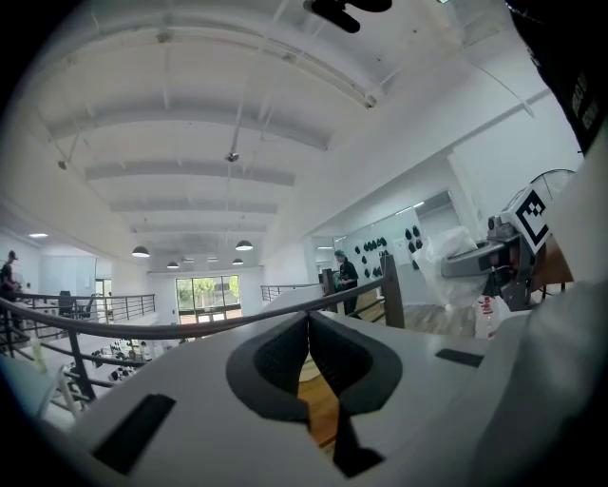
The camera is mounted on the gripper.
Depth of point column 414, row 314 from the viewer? The distance between the lens and point column 414, row 314 is 2.33 metres.
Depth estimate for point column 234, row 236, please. Relative to the camera, point column 234, row 236 sits at a depth of 5.65 metres.
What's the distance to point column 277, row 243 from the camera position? In this image, the depth of point column 277, row 243 is roughly 4.94 metres.
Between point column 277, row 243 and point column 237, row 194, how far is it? The distance from point column 237, row 194 to point column 277, row 243 is 2.10 metres.
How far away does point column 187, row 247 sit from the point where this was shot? Point column 187, row 247 sits 5.16 metres from the camera.
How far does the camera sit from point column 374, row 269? The camera's distance to point column 374, row 269 comes out to 3.78 metres.
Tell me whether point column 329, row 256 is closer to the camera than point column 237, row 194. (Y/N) N
